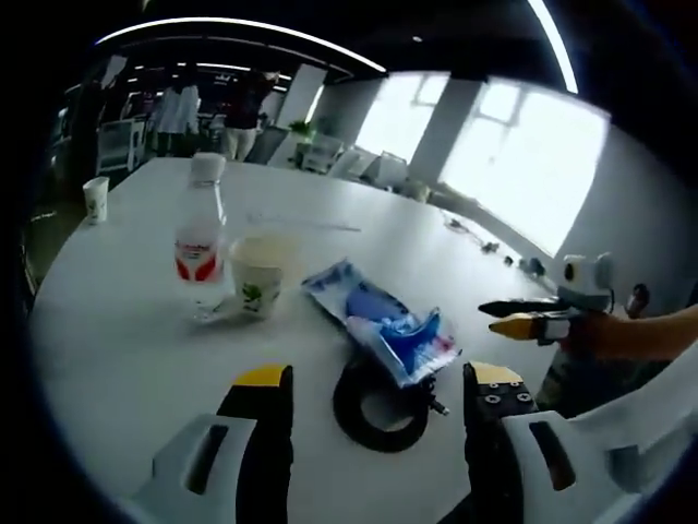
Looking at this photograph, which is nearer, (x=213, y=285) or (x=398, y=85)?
(x=213, y=285)

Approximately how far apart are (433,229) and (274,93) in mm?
5384

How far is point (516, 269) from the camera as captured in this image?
106.1 cm

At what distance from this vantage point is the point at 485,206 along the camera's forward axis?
7.772 feet

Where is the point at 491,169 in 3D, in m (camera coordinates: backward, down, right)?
(-2.270, -1.161, 1.412)

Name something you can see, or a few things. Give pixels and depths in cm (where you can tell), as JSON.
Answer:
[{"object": "large white counter", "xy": [120, 349]}, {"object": "red label", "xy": [199, 249], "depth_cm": 16.1}]

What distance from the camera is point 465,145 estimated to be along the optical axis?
2.473 m

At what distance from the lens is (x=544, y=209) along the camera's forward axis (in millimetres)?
1847

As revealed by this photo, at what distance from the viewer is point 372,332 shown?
0.222 meters

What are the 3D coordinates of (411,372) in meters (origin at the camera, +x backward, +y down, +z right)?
(-0.209, 0.102, 0.040)

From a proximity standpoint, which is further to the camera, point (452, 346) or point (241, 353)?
point (452, 346)

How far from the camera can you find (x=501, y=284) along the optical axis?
28.88 inches

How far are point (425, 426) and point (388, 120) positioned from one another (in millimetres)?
4305

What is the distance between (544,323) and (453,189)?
2791mm

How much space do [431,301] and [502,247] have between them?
128.6 centimetres

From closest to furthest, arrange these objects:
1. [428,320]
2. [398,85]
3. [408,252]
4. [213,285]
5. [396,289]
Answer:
[213,285] → [428,320] → [396,289] → [408,252] → [398,85]

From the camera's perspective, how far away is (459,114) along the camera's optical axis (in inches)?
95.82

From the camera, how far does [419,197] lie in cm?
223.9
